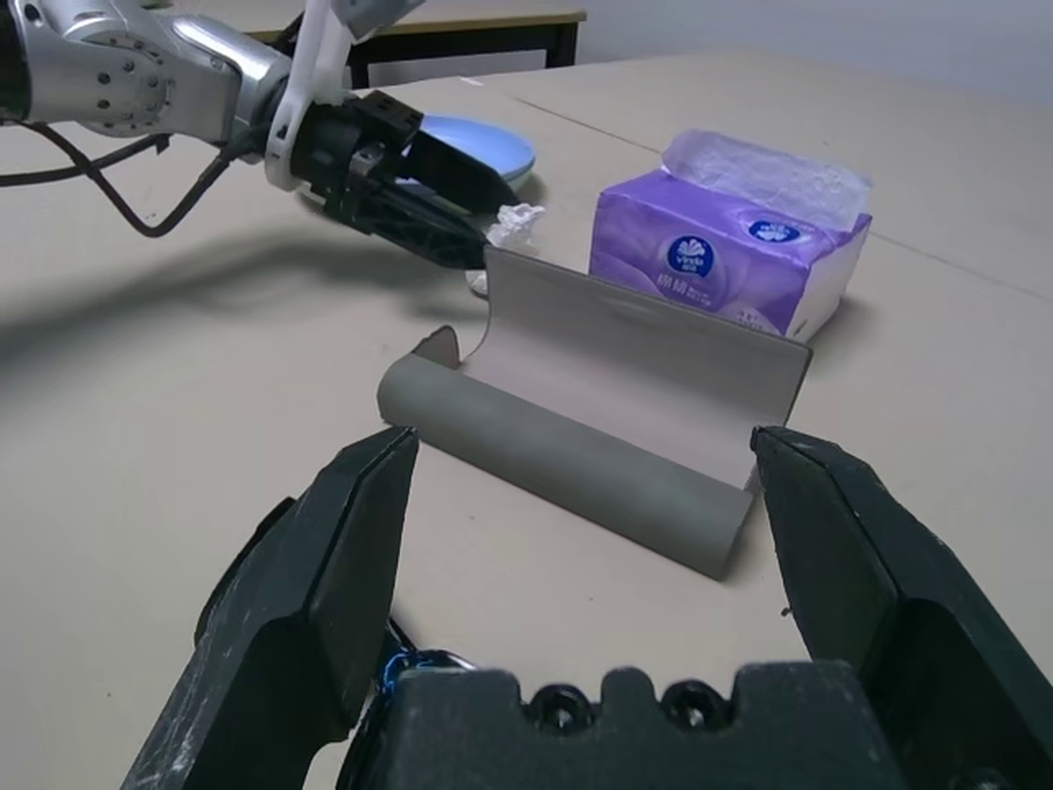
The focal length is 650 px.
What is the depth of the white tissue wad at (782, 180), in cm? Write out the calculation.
Actual size ≈ 10.6 cm
Edges: (672, 144), (866, 208)
Size in pixels = √((866 - 672)² + (208 - 144)²) = 204 px
Depth = focal length · actual size / size in pixels = 650 · 10.6 / 204 = 33.8 cm
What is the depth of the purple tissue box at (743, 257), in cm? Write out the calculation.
Actual size ≈ 13.8 cm
Edges: (595, 226), (847, 280)
Size in pixels = √((847 - 595)² + (280 - 226)²) = 258 px
Depth = focal length · actual size / size in pixels = 650 · 13.8 / 258 = 34.8 cm
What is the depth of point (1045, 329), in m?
0.382
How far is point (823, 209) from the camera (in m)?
0.319
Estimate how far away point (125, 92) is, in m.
0.294
